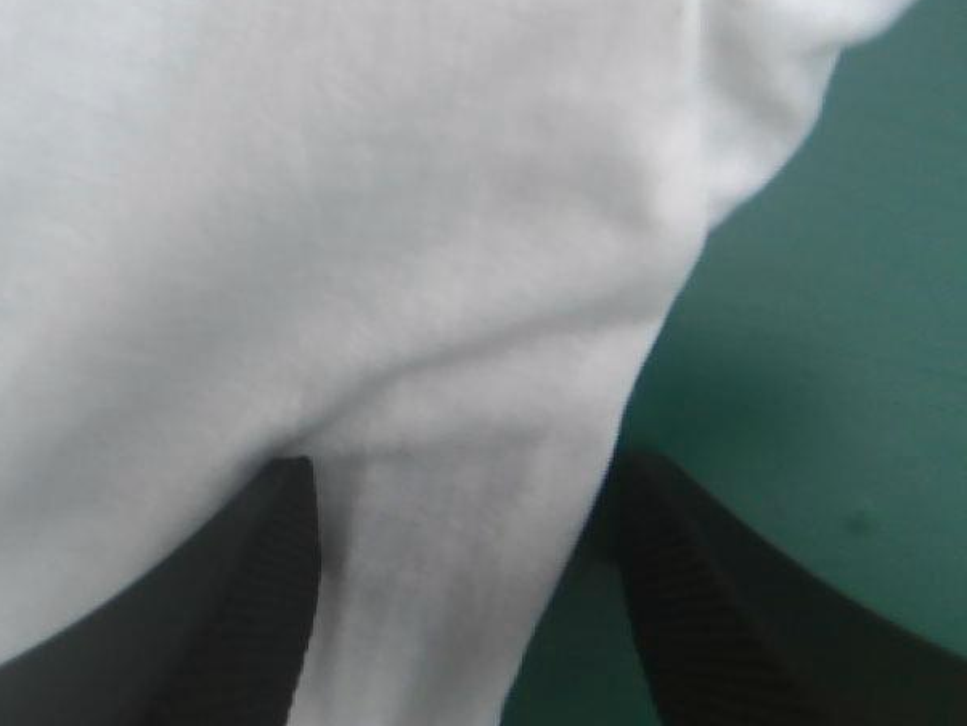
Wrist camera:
the white fabric T-shirt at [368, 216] sideways distance from gripper: 12 millimeters left
the white fabric T-shirt vertical displacement from fingertip boresight, wrist camera: 47 millimeters up
